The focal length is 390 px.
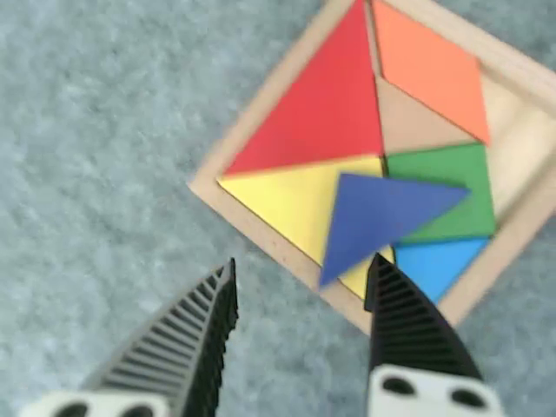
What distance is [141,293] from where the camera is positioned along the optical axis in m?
0.185

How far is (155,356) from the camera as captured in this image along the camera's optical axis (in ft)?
0.277

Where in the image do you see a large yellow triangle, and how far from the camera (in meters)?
(282, 200), 0.166 meters

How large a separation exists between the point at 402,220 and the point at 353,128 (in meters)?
0.042

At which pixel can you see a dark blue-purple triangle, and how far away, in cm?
(382, 213), 15.3 cm

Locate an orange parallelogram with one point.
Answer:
(430,65)

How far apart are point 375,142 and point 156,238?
10.8cm

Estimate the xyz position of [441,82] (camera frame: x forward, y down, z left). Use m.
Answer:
(0.154, -0.050, -0.065)

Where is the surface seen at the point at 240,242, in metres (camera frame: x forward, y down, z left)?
(0.177, 0.015, 0.017)

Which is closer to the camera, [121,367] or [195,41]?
[121,367]

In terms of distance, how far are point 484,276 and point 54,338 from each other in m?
0.197

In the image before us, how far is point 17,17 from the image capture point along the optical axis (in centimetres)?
20.6

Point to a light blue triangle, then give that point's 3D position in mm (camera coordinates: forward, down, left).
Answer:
(434, 261), at (153, 20, -61)

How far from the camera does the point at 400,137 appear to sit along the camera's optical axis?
158mm

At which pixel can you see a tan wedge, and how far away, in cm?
[408, 126], 15.8 cm

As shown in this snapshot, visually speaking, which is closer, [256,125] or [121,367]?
[121,367]

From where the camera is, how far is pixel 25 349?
197 millimetres

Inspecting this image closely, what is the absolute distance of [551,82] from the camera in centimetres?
14.8

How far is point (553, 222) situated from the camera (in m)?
0.153

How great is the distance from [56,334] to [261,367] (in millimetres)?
104

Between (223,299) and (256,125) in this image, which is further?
(256,125)

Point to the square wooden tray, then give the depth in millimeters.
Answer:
[274,97], 169 millimeters

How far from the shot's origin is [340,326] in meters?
0.167
